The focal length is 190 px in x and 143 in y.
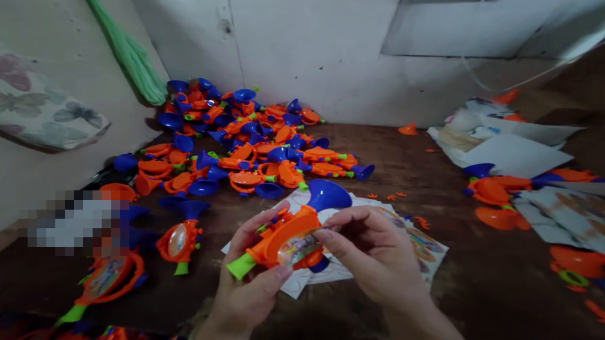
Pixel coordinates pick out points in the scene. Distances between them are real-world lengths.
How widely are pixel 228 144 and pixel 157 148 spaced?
203 mm

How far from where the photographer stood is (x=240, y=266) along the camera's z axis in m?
0.170

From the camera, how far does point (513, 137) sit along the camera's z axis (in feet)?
1.872

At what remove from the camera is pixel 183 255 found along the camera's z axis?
0.321 metres

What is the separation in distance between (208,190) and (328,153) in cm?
33.7

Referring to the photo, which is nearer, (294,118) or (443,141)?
(294,118)

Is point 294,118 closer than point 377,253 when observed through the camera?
No

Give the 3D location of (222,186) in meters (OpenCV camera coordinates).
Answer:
(-0.203, 0.054, 0.465)

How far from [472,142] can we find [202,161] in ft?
2.619

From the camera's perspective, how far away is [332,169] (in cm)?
51.7

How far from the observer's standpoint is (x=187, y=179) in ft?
1.497

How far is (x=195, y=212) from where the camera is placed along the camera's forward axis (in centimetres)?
38.0

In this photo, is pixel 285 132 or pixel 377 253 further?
pixel 285 132

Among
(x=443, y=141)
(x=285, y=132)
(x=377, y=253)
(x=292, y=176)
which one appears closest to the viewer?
(x=377, y=253)

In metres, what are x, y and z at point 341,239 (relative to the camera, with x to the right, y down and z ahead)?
(0.033, 0.082, 0.171)

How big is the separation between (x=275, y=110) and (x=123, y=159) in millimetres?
525

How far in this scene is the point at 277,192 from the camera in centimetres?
44.4

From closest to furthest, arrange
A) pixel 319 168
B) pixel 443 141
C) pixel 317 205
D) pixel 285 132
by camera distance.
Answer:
pixel 317 205
pixel 319 168
pixel 285 132
pixel 443 141

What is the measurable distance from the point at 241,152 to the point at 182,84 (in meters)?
0.431

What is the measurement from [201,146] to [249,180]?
0.340 meters

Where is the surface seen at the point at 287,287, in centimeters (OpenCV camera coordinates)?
(-2.5, 25.3, 30.8)

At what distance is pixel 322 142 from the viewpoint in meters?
0.601

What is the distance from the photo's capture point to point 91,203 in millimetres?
417
